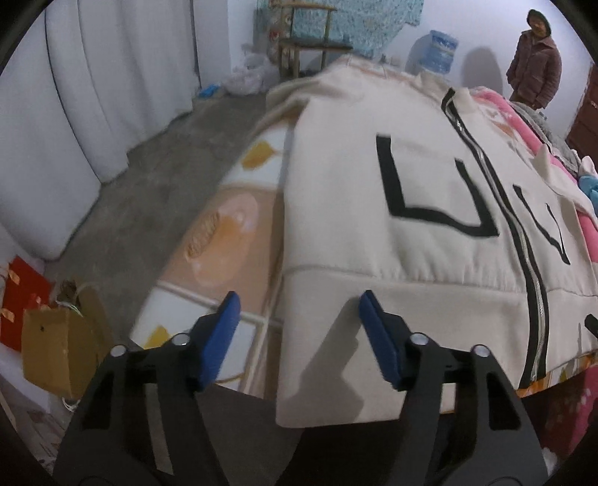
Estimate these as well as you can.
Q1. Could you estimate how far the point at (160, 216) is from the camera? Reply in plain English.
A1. The range from the camera to the point at (160, 216) is 76.6 cm.

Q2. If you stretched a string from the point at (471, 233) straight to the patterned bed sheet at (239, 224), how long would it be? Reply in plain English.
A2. The patterned bed sheet at (239, 224) lies at a distance from the point at (471, 233) of about 20.5 cm.

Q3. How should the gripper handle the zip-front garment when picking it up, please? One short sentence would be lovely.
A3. Pinch a fold of the fabric gently and lift slowly so that the zip doesn't snag.

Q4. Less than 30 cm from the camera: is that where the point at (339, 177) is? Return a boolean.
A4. true

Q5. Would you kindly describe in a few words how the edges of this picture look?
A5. Dark, rounded corners from the lens

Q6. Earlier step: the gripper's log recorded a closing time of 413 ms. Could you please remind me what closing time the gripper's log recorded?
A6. The log recorded a closing time of 413 ms.

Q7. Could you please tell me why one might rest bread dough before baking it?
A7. So it can rise

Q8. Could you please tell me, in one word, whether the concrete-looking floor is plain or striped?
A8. Plain

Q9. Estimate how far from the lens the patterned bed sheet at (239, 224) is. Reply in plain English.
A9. The depth of the patterned bed sheet at (239, 224) is 17.1 cm.

